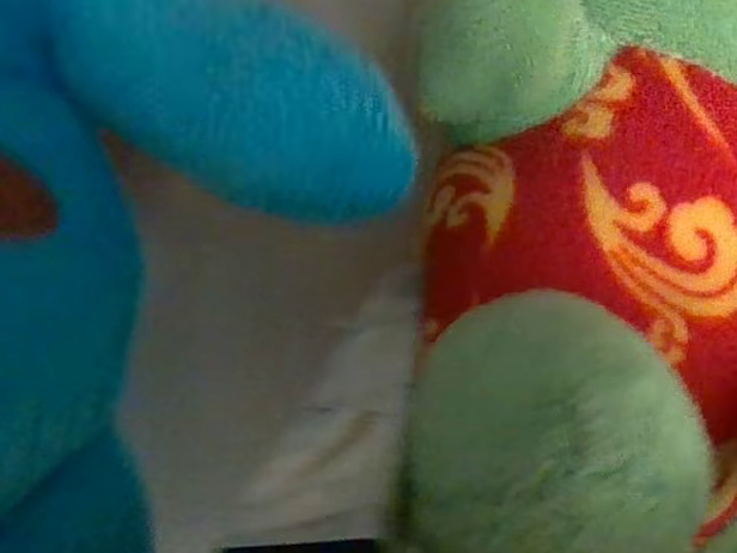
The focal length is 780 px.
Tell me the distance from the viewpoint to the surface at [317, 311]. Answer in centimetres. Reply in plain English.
It's about 16.8cm away.
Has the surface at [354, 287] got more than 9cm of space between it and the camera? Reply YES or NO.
YES.
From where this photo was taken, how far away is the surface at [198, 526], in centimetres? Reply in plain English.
Around 15.8cm.
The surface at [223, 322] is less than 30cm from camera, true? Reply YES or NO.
YES.
